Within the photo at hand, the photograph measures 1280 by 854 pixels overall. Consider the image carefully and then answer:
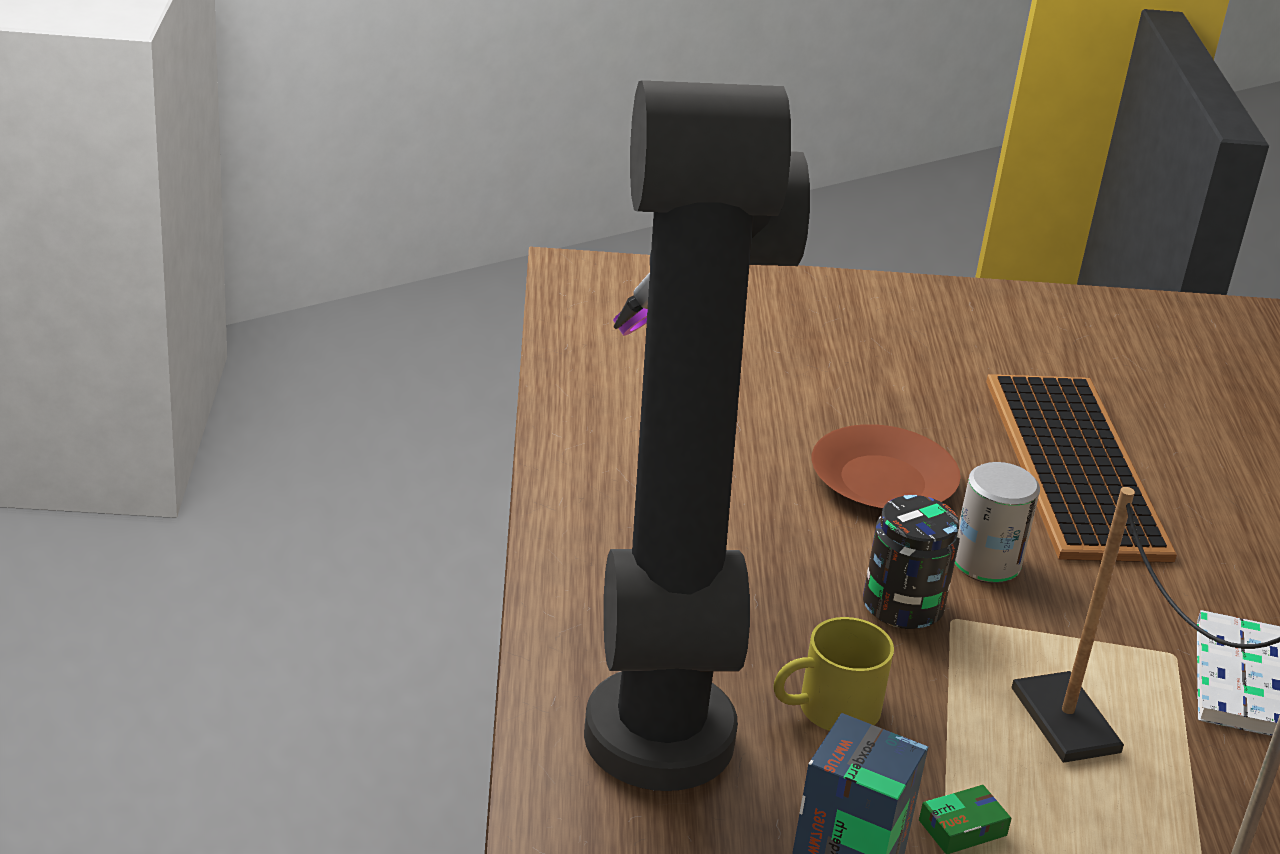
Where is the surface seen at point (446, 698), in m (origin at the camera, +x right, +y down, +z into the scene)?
(-0.318, 0.446, 3.232)

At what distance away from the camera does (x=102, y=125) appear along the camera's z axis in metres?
3.144

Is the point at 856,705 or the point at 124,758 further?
the point at 124,758

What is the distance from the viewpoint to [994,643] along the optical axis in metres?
1.992

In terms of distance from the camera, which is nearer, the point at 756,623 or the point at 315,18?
the point at 756,623

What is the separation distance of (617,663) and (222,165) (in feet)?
8.185

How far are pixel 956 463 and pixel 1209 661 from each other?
0.382m

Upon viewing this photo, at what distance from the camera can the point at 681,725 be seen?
1.769 metres

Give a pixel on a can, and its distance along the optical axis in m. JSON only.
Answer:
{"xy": [996, 521], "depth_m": 2.030}

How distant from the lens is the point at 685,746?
5.822ft

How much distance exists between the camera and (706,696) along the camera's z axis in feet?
5.824

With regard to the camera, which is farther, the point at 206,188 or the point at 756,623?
the point at 206,188

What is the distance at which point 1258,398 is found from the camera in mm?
2444

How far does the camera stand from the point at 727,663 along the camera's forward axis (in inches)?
67.70

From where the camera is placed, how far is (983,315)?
256.0 cm

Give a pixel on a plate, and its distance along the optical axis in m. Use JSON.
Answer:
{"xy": [884, 464], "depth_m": 2.241}

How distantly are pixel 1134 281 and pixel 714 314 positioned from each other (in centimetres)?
188.4

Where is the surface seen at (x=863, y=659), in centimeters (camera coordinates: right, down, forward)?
(21.6, 22.5, 190.0)

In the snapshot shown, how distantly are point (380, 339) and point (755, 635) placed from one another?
231.7 cm
